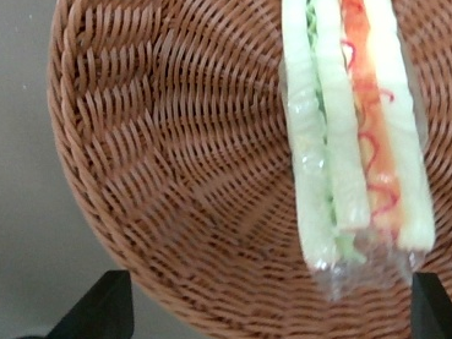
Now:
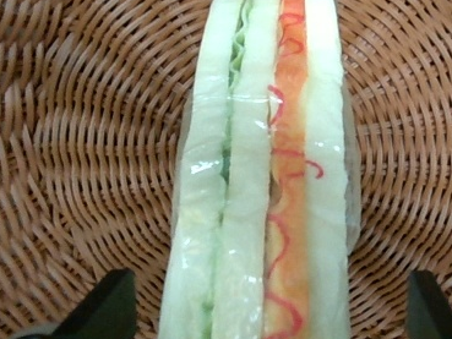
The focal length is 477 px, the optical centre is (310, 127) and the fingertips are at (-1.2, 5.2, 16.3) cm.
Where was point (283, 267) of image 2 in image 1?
[377, 164]
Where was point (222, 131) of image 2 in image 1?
[313, 79]
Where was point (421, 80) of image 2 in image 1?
out of view
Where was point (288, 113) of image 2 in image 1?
[360, 58]
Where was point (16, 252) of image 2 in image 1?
[157, 207]
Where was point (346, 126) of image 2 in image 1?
[405, 62]
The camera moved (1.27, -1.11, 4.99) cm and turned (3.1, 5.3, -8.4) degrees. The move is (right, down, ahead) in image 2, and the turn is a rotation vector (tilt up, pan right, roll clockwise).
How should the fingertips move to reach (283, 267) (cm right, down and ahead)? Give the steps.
Same point in image 1: (377, 164)
Lens distortion: small
Without the rotation = (377, 164) rotated by (-3.1, -5.3, 8.4) degrees = (325, 196)
Disparity in y = 196 - 267 = -71 px
Pixels from centre = 196 - 127 = 69 px
Depth = (focal length · move down - pixels from centre · move ahead) / disparity = (477 · (-1.11) - 69 · 4.99) / (-71) = (-529.47 - 344.31) / (-71) = -873.78 / (-71) = 12.3 cm
Right of the camera = (x - centre x) · depth / focal length = (283 - 310) · 12.3 / 477 = -0.7 cm
Down from the camera = (y - centre y) · depth / focal length = (267 - 127) · 12.3 / 477 = 3.6 cm
From the fingertips = (right, down, depth) - fingertips = (-0.7, 3.6, 12.3) - (-1.2, 5.2, 16.3) = (0.5, -1.6, -4.0) cm
Between the fingers? no
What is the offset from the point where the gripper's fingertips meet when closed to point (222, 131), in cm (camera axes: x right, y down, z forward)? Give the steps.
Same point in image 1: (313, 79)
Lens distortion: small
Without the rotation = (313, 79) rotated by (-3.1, -5.3, 8.4) degrees = (274, 102)
Disparity in x = 274 - 222 = 52 px
Pixels from centre = 274 - 310 = -36 px
Depth = (focal length · move right - pixels from centre · move ahead) / disparity = (477 · 1.27 - (-36) · 4.99) / 52 = (605.79 - (-179.64)) / 52 = 785.43 / 52 = 15.1 cm
Right of the camera = (x - centre x) · depth / focal length = (222 - 310) · 15.1 / 477 = -2.8 cm
Down from the camera = (y - centre y) · depth / focal length = (131 - 127) · 15.1 / 477 = 0.1 cm
From the fingertips = (right, down, depth) - fingertips = (-2.8, 0.1, 15.1) - (-1.2, 5.2, 16.3) = (-1.6, -5.1, -1.2) cm
Between the fingers? no
